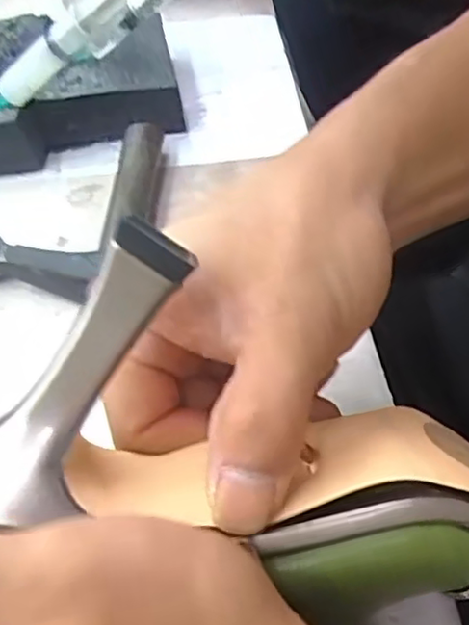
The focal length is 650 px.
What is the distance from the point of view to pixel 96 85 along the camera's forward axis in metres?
0.442

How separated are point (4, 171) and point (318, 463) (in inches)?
13.17

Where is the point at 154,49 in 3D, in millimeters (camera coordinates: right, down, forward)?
(-45, -159, 454)

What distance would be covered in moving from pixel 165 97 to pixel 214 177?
0.058 meters

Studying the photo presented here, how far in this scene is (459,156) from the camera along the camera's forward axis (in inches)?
9.27

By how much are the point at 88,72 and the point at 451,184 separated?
0.926ft

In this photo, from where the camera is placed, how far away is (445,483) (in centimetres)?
16.6

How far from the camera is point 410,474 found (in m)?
0.166

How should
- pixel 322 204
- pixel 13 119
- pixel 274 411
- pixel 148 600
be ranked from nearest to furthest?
pixel 148 600 → pixel 274 411 → pixel 322 204 → pixel 13 119

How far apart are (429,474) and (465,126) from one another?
130 mm

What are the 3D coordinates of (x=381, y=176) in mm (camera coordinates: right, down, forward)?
(47, -41, 208)

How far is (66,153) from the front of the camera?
17.67 inches

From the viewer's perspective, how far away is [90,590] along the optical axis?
12.3 centimetres

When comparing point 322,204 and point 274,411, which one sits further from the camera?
point 322,204

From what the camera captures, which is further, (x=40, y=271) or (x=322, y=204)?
(x=40, y=271)

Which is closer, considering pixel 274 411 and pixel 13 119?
pixel 274 411

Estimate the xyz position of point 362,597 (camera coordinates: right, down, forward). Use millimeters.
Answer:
(37, 82, 173)

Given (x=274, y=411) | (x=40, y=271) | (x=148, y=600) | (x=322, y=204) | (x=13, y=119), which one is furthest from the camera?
(x=13, y=119)

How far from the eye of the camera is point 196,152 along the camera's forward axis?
47.3 centimetres

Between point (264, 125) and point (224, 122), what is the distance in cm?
4.2

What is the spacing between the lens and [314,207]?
19.3cm

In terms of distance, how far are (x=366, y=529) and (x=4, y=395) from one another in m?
0.269

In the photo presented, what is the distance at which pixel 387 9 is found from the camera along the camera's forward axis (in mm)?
816
